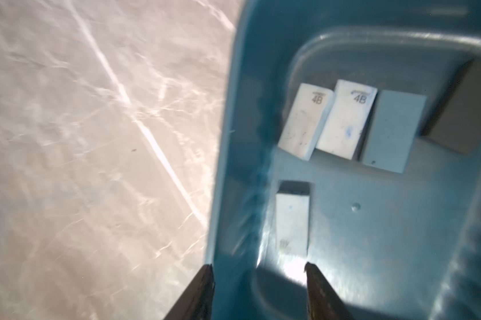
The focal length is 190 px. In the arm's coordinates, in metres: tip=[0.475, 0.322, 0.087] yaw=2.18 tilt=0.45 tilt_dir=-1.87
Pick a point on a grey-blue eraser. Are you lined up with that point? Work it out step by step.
Grey-blue eraser: at (398, 107)
Where the gripper would land: (281, 228)
Error right in the image ≈ 0.070 m
Error up in the image ≈ 0.081 m
Image right, in the arm's axes = (cos(yaw), sin(yaw)) = (cos(2.18), sin(2.18)) = (-0.572, 0.820)
Image up, in the arm's axes = (-sin(yaw), cos(yaw)) = (-0.820, -0.572)
Move = error right × image right + error up × image up = 0.070 × (-0.572, 0.820) + 0.081 × (-0.820, -0.572) = (-0.106, 0.011) m
Target = tip + move = (0.475, 0.322) + (-0.106, 0.011) = (0.369, 0.333) m
Distance to move = √((-0.106)² + 0.011²) = 0.107 m
Lined up (within 0.02 m)? 0.107 ≥ 0.02, so no
